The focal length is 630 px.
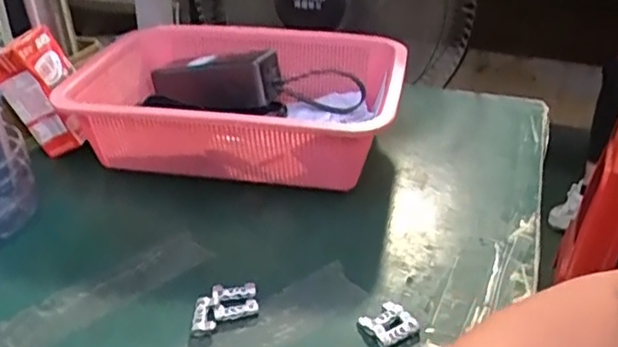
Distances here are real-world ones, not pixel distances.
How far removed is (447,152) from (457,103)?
0.324ft

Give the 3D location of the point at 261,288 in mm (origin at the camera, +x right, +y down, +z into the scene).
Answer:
(-33, 81, 442)

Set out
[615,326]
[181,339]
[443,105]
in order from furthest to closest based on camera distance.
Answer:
[443,105]
[181,339]
[615,326]

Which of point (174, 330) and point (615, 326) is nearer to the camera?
point (615, 326)

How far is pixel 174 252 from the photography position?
0.49m

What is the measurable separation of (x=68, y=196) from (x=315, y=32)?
1.002ft

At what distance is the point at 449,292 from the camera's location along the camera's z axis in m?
0.45

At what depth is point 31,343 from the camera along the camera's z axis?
406mm

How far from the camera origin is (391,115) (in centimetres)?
49.3

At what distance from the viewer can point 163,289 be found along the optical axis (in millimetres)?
448

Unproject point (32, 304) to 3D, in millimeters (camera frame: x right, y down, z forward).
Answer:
(-193, 91, 437)

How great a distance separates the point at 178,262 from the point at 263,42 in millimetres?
310

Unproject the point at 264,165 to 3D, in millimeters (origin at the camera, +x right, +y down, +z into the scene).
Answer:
(-38, -7, 539)

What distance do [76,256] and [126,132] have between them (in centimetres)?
11.3

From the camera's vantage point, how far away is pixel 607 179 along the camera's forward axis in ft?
4.14

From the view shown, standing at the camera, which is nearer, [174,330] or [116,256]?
[174,330]

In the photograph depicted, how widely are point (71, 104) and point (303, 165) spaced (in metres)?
0.20

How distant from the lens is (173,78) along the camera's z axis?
2.080ft

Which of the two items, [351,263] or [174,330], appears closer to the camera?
[174,330]

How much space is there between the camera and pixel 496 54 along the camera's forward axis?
7.252 ft

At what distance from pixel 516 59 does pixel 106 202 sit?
2018 mm

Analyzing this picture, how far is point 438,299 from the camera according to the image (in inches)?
17.33

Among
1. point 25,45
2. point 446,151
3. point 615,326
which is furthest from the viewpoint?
point 446,151
